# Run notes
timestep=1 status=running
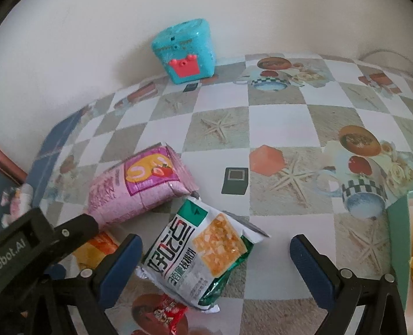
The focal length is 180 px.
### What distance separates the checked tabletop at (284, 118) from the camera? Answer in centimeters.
17

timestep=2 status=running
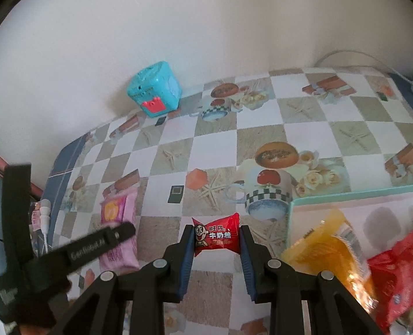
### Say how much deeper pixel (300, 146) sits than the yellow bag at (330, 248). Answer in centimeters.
10

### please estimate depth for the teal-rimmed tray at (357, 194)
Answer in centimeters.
12

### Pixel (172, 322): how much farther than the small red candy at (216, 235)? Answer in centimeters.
3

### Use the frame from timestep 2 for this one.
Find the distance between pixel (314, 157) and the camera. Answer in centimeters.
18

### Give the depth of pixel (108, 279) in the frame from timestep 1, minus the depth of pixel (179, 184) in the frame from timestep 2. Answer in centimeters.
-17

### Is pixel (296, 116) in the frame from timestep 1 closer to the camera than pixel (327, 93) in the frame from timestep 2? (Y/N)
Y

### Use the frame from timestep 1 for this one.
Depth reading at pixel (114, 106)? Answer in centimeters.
30

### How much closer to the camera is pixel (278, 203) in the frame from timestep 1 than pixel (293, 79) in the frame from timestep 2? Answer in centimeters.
14

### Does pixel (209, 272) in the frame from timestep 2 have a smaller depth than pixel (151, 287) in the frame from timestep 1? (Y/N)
N

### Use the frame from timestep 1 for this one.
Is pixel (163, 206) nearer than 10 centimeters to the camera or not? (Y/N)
N

